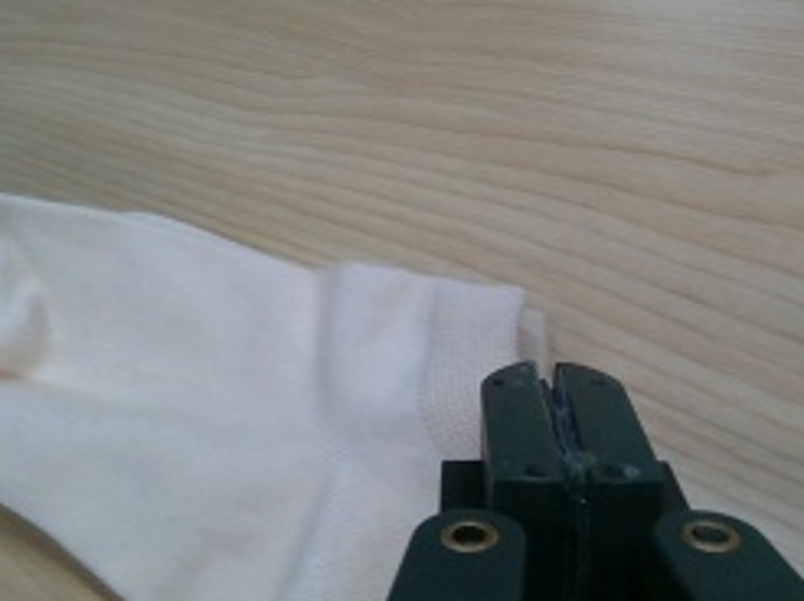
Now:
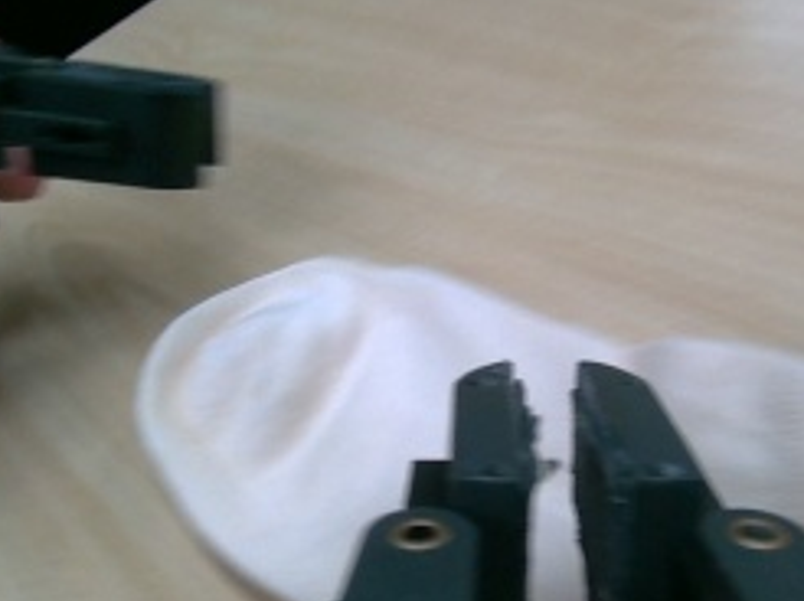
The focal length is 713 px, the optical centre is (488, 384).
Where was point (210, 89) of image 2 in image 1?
moved
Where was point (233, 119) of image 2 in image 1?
[18, 96]
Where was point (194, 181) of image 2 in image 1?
moved
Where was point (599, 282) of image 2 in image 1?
[339, 230]
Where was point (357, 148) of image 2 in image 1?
[137, 118]
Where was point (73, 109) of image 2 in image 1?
moved
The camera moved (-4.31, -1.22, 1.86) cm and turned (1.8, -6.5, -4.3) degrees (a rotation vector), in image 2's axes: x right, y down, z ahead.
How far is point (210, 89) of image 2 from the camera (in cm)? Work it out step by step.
In image 1: it moved, so can't triangulate
Depth by eye ≈ 18.1 cm
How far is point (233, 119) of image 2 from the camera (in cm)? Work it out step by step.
In image 1: (18, 96)
Lens distortion: small
Corrected for the turn = (18, 96) rotated by (-1.8, 6.5, 4.3) degrees = (151, 110)
Disparity in x = 151 − 233 = -82 px
Pixels from centre = 151 − 488 = -337 px
Depth = (focal length × move right − pixels from centre × move ahead) / disparity = (713 × (-4.31) − (-337) × 1.86) / (-82) = (-3073.03 − (-626.82)) / (-82) = -2446.21 / (-82) = 29.8 cm
